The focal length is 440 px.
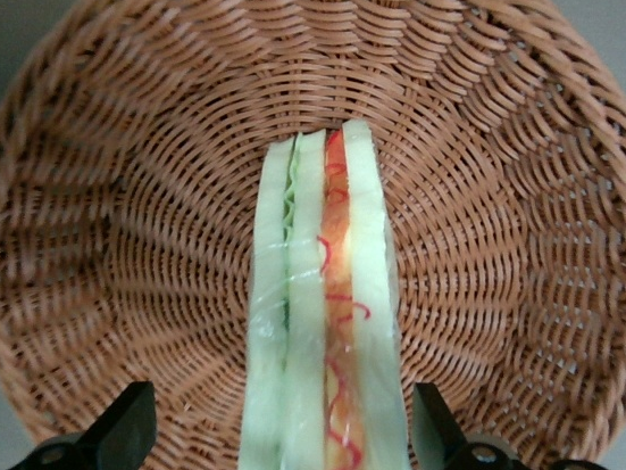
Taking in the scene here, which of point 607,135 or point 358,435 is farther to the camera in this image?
point 607,135

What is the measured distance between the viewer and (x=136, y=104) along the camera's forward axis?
0.19 m

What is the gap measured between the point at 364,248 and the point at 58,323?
15.5cm

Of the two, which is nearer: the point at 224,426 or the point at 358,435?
the point at 358,435

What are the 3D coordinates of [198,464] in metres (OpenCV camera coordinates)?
(-0.061, 0.123, 0.232)

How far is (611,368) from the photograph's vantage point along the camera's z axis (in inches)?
7.29

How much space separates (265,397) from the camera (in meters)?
0.14

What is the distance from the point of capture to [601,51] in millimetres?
199

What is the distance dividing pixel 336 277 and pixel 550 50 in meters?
0.11

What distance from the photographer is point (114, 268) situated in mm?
224

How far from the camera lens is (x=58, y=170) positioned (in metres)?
0.19

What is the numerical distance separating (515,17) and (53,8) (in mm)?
200

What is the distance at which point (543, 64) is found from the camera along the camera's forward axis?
164 millimetres

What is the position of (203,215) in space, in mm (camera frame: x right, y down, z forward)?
(-54, -9, 218)

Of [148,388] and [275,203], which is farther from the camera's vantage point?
[275,203]

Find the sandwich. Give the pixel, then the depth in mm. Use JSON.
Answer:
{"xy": [323, 345], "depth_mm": 140}

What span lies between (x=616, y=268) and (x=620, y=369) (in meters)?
0.04

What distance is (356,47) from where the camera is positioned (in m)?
0.19
